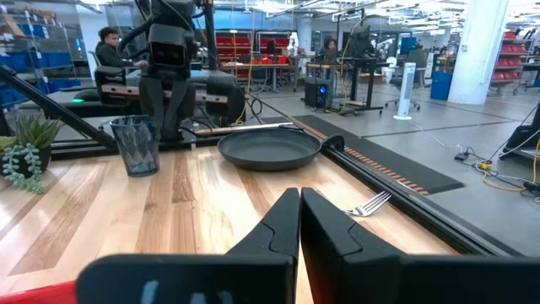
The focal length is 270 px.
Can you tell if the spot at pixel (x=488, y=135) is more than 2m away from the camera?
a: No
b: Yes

b

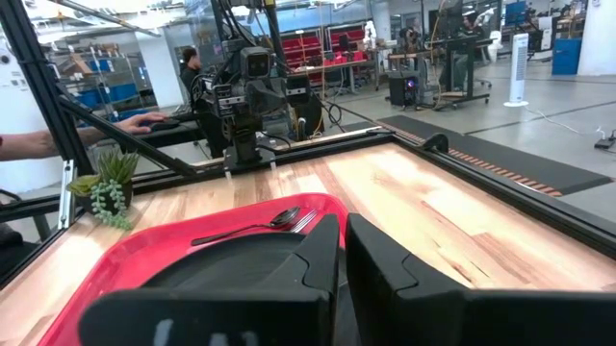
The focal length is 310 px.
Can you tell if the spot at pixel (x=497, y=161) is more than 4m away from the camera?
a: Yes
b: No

b

